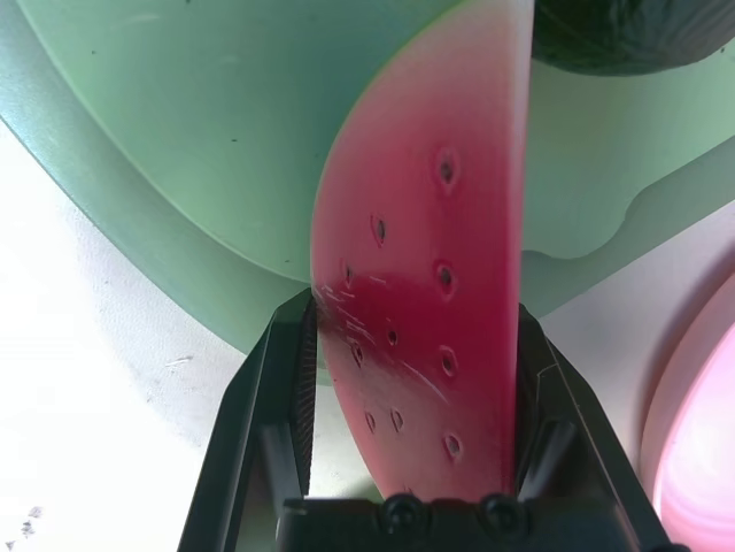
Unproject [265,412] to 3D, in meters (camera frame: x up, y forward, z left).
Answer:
(-0.025, 0.081, 0.017)

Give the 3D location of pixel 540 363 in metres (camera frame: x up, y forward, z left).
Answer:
(-0.019, 0.094, -0.038)

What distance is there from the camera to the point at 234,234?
12.5 centimetres

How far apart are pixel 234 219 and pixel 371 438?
0.232 ft

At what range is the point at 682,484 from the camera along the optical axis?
0.566 ft

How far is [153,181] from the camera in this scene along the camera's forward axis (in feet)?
0.384

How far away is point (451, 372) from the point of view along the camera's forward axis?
0.297ft

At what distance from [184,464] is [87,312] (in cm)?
5.8

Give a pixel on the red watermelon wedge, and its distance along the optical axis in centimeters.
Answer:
(426, 288), 8.8 centimeters

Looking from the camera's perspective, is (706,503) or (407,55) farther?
(706,503)

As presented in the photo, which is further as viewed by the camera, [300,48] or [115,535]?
[115,535]

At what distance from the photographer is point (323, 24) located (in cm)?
10.9

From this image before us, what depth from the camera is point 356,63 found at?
114 millimetres

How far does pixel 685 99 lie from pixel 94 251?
0.562 ft

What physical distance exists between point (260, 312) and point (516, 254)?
8.3cm

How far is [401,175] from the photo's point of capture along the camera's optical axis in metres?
0.086

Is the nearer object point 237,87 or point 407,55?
point 407,55

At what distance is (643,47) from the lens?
0.085 metres
